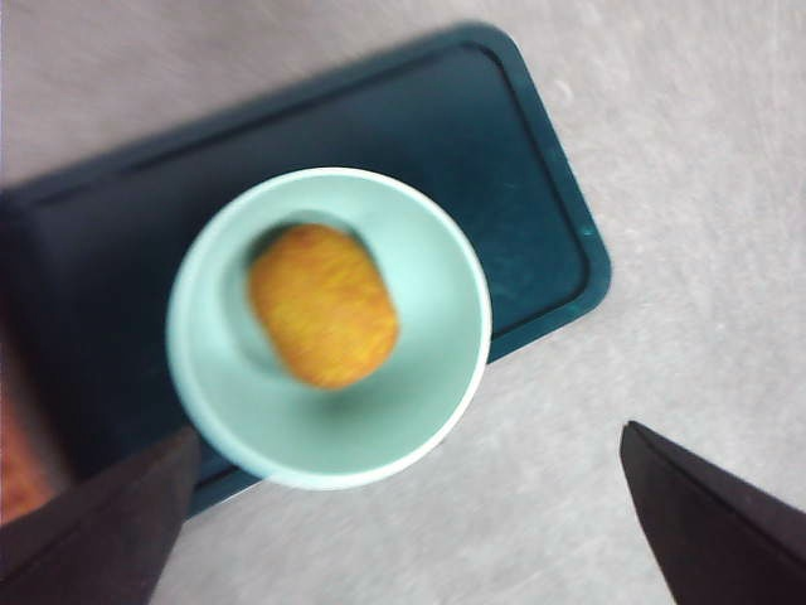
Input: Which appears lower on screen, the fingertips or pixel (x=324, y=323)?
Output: the fingertips
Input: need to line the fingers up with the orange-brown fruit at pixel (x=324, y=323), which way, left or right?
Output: left
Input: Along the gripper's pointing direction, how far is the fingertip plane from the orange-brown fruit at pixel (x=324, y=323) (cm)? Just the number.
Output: 10.5
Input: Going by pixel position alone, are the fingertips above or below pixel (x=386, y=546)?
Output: above
